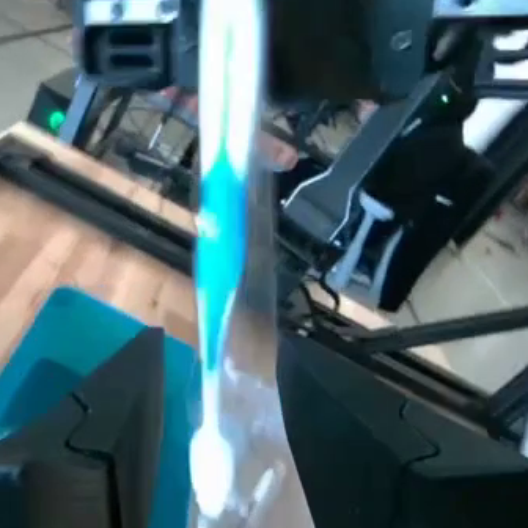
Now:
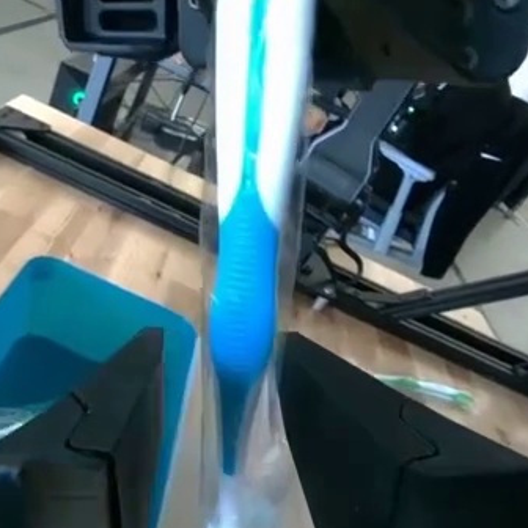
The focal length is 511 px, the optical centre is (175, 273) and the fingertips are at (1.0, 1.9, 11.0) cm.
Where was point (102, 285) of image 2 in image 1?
[111, 312]
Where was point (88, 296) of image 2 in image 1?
[99, 323]
